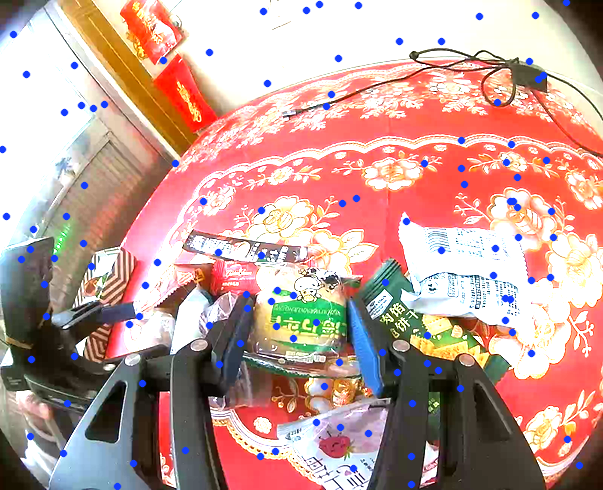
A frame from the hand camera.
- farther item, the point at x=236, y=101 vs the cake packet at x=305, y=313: the point at x=236, y=101
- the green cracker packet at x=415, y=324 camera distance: 100 mm
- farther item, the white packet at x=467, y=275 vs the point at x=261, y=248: the point at x=261, y=248
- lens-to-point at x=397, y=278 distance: 118 mm
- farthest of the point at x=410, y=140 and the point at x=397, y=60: the point at x=397, y=60
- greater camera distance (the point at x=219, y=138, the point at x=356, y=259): the point at x=219, y=138
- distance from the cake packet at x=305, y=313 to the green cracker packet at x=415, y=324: 55 mm
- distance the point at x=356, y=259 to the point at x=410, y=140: 137 mm
